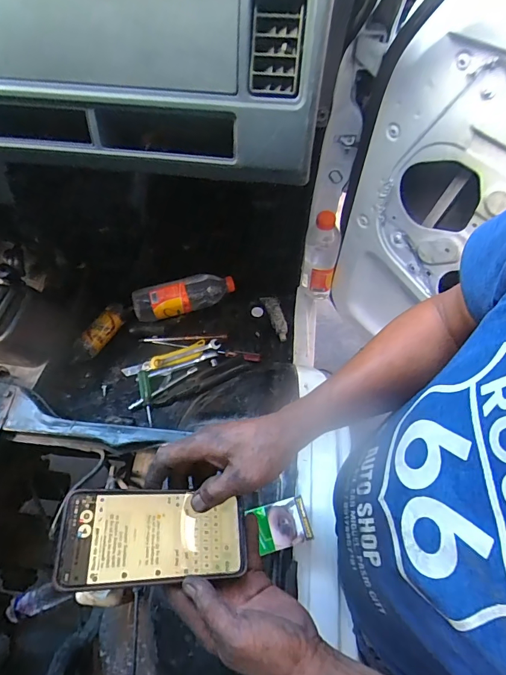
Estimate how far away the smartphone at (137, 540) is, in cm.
36.8
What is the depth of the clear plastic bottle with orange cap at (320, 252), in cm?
92.5
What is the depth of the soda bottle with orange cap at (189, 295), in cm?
101.0
